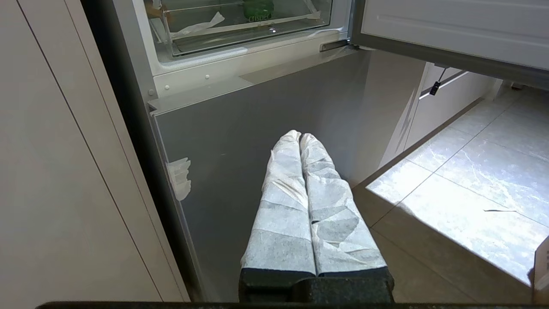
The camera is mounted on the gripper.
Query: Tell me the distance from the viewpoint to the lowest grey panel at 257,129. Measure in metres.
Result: I'd estimate 0.619 metres.
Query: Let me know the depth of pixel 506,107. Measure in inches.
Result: Estimated at 84.6 inches.
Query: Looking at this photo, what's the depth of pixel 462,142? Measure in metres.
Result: The depth is 1.796 metres.
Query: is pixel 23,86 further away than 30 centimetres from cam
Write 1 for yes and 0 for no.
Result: 1
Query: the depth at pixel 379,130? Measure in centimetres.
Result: Close to 124.3 centimetres.
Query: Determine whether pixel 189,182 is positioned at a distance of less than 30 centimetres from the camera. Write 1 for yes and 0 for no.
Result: 0
